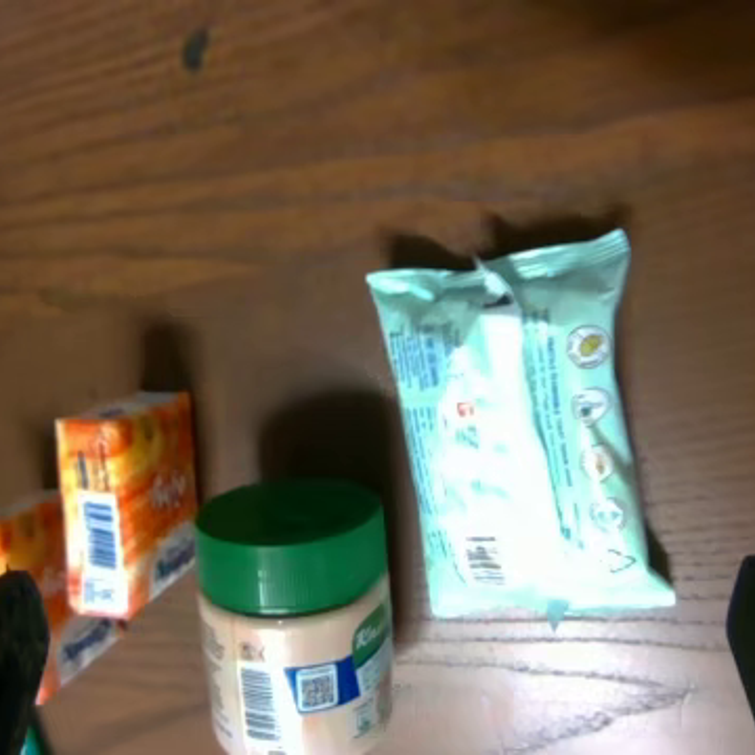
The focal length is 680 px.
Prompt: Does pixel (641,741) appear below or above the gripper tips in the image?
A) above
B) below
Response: B

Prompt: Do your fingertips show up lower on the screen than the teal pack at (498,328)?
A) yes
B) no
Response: A

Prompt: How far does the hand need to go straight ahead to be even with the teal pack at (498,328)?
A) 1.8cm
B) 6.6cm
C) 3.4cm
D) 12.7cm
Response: D

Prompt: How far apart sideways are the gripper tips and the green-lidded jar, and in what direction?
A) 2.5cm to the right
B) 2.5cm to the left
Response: B

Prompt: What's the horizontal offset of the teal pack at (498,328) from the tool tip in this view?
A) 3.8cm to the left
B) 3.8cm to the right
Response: B

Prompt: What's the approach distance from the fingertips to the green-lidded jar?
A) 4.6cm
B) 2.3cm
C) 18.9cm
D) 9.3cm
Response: D

